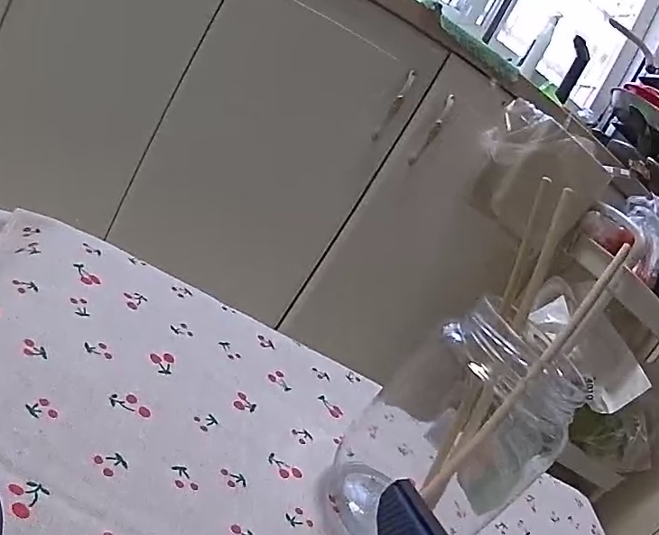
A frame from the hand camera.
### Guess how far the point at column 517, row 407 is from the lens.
21.3 cm

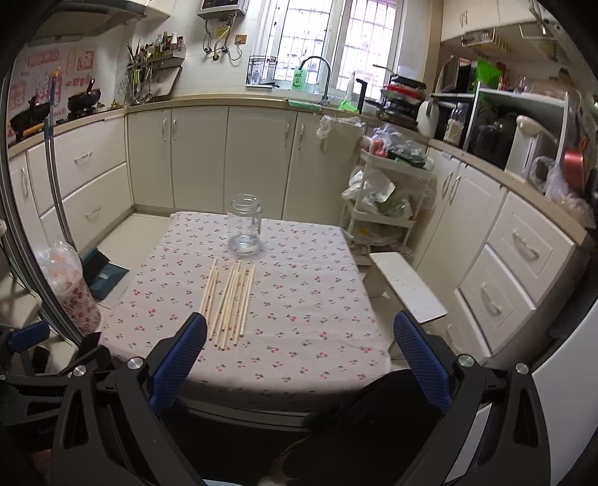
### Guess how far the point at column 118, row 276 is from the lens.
87.4 cm

